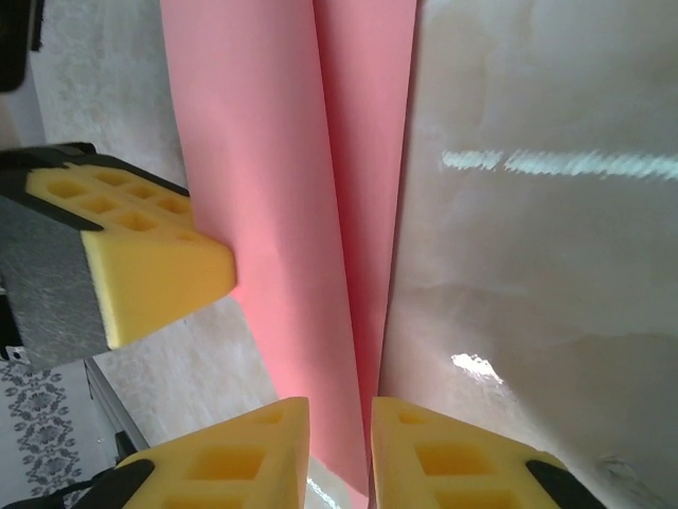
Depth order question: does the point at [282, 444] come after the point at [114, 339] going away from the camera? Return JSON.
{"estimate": false}
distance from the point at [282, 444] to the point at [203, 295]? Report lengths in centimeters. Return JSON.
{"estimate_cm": 5.9}
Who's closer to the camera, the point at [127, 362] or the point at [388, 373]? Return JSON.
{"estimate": "point at [388, 373]"}
